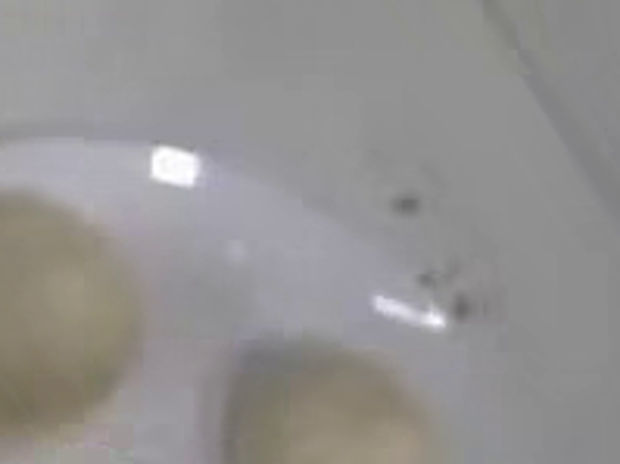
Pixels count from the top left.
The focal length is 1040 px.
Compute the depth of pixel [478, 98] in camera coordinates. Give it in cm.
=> ~51.4 cm.
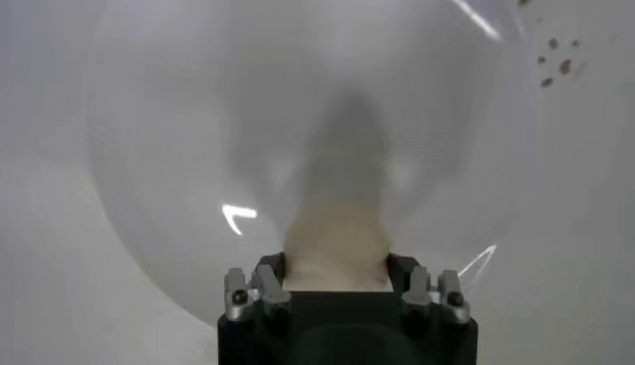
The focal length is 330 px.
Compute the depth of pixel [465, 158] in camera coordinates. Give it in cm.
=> ~25.2 cm.
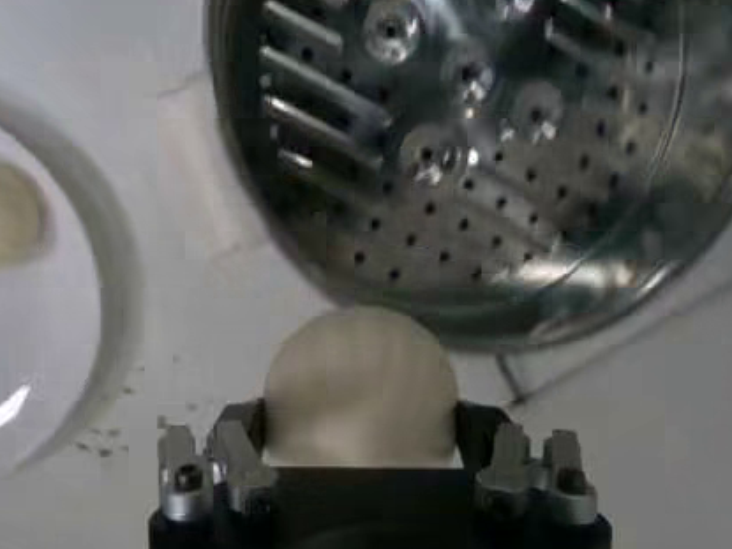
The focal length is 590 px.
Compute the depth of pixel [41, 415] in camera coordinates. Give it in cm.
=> ~46.1 cm.
